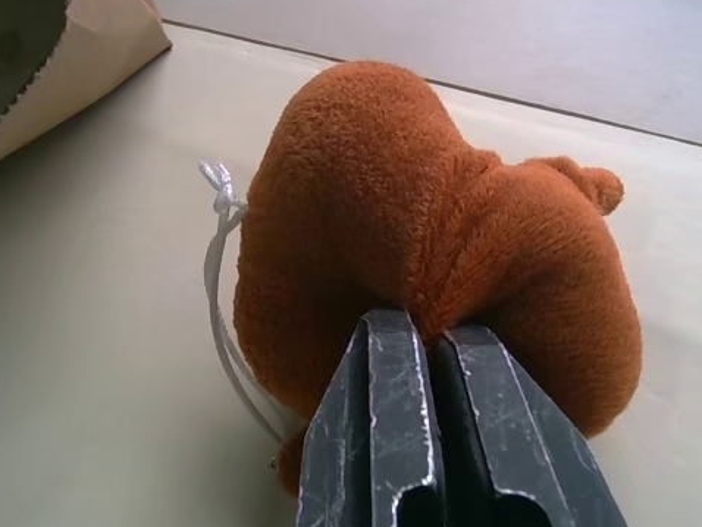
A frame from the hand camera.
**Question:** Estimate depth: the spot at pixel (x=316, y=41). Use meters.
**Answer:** 0.200 m

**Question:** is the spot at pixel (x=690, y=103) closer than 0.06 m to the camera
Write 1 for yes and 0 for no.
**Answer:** 0

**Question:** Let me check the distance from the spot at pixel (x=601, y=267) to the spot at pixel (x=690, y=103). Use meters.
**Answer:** 0.085 m

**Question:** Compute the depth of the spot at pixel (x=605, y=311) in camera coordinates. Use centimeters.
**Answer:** 9.3 cm

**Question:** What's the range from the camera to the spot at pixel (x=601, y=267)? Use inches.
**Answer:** 3.6 in

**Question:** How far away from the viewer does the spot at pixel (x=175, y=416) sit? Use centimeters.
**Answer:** 12.9 cm

